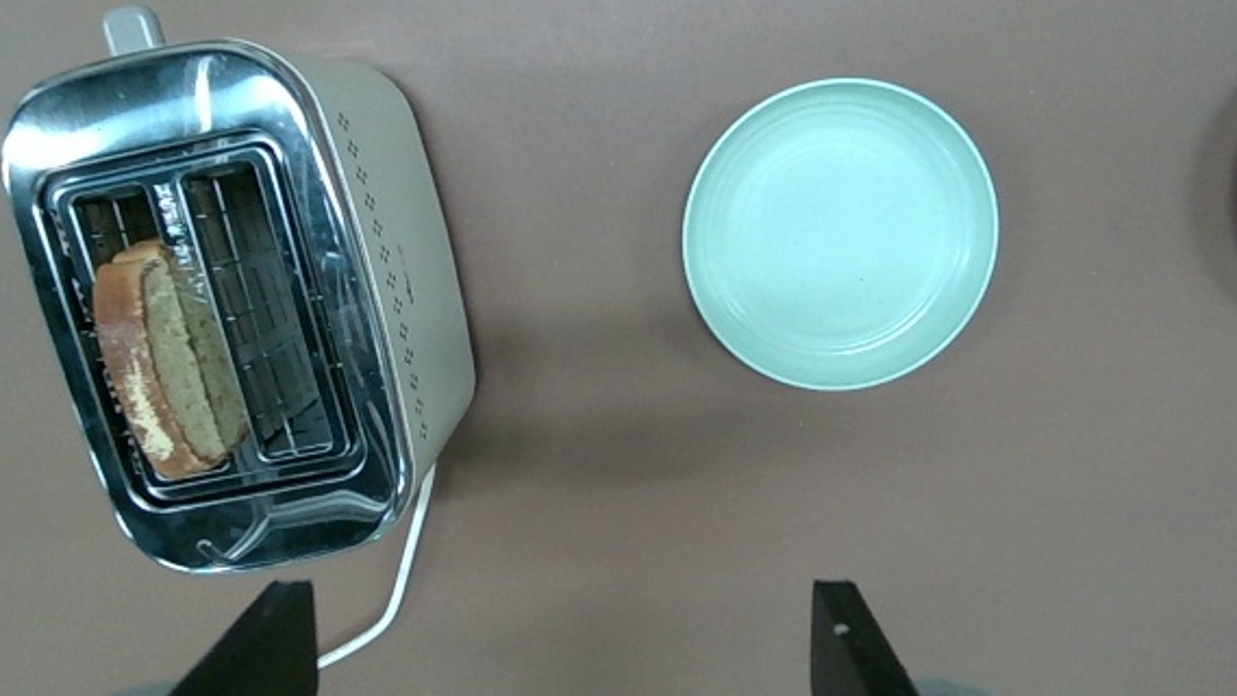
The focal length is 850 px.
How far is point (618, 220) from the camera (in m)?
0.552
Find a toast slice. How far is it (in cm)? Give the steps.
Pixel: (166, 357)
Edge pixels: (127, 249), (206, 468)
Size in the image = √((206 − 127)² + (468 − 249)²) = 233 px
Actual size ≈ 10.2 cm
Distance from the camera = focal length × actual size ÷ size in the image = 850 × 10.2 ÷ 233 = 37.2 cm
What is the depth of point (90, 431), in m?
0.393
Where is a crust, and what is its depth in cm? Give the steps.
Pixel: (118, 296)
Edge pixels: (123, 253), (178, 477)
Size in the image = √((178 − 123)² + (477 − 253)²) = 231 px
Actual size ≈ 9.9 cm
Distance from the camera = focal length × actual size ÷ size in the image = 850 × 9.9 ÷ 231 = 36.4 cm
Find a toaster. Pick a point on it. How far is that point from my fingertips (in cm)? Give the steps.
Where the fingertips would meet: pixel (567, 597), depth ≈ 16.4 cm
Toaster: pixel (277, 170), depth ≈ 37.1 cm
Forward = object depth − fingertip depth = 37.1 − 16.4 = 20.7 cm
Right of the fingertips ≈ -14.1 cm
Down from the fingertips ≈ -11.0 cm
Total distance = √(forward² + right² + down²) = √(20.7² + (-14.1)² + (-11.0)²) = 27.4 cm
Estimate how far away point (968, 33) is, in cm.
52.6
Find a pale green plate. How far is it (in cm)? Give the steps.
Pixel: (842, 214)
Edge pixels: (683, 233), (996, 233)
Size in the image = 996 − 683 = 313 px
Actual size ≈ 19.8 cm
Distance from the camera = focal length × actual size ÷ size in the image = 850 × 19.8 ÷ 313 = 53.8 cm
